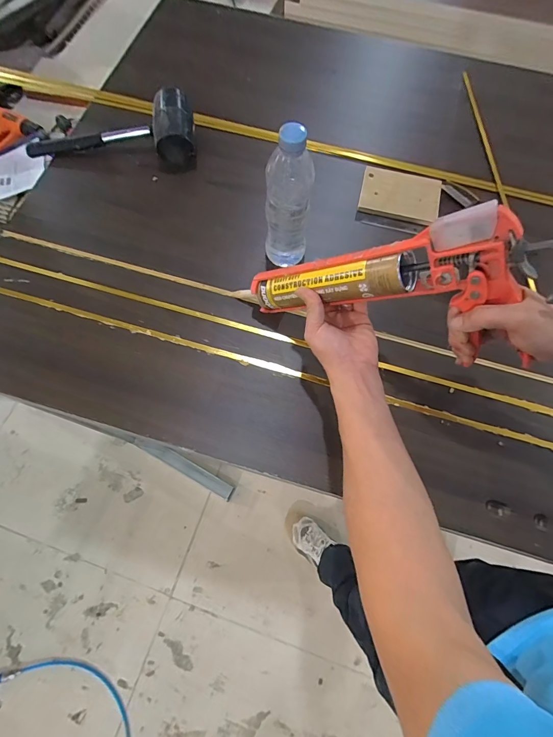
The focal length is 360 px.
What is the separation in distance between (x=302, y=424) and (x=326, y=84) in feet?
2.27

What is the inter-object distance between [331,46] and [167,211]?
20.44 inches

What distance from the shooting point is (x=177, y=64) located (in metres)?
0.76

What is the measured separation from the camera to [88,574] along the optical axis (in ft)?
3.85

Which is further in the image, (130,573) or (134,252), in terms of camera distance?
(130,573)

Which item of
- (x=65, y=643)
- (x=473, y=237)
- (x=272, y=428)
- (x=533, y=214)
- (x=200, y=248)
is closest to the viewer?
(x=473, y=237)

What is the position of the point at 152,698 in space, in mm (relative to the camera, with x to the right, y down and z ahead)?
(-373, 991, 1065)

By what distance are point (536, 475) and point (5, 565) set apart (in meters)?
1.52

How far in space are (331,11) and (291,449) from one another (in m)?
1.82

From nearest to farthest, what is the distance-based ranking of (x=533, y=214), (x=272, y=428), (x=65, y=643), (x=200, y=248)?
(x=272, y=428) → (x=200, y=248) → (x=533, y=214) → (x=65, y=643)

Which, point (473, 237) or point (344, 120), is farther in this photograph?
point (344, 120)

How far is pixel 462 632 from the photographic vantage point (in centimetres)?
23.1

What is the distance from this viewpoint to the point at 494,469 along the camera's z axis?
48.5 cm

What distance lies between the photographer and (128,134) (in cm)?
63.7

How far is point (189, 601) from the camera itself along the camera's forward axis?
3.771ft

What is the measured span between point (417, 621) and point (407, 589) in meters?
0.02

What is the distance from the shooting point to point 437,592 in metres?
0.26

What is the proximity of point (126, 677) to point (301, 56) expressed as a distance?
5.611 feet

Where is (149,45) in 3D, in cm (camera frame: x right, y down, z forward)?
(-27.1, -68.8, 75.6)

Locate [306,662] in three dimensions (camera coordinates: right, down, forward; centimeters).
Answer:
(9.4, 91.3, 110.3)

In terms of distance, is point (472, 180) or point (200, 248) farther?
point (472, 180)

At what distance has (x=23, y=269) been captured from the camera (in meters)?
0.57

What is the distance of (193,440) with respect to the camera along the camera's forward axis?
19.25 inches
